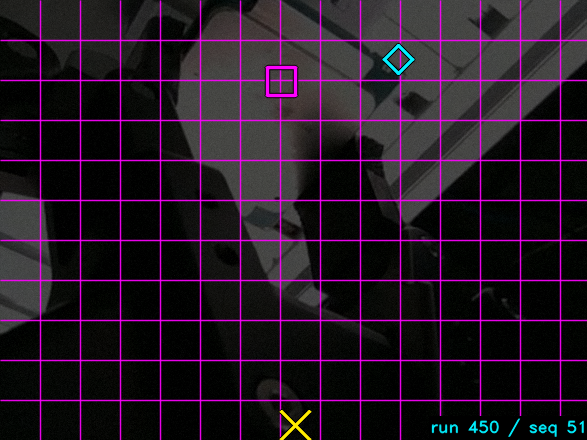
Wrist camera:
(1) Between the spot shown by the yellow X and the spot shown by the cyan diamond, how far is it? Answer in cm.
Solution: 20.8 cm
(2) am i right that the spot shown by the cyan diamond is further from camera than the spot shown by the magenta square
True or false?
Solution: true
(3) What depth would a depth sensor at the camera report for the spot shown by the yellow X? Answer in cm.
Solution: 6.8 cm
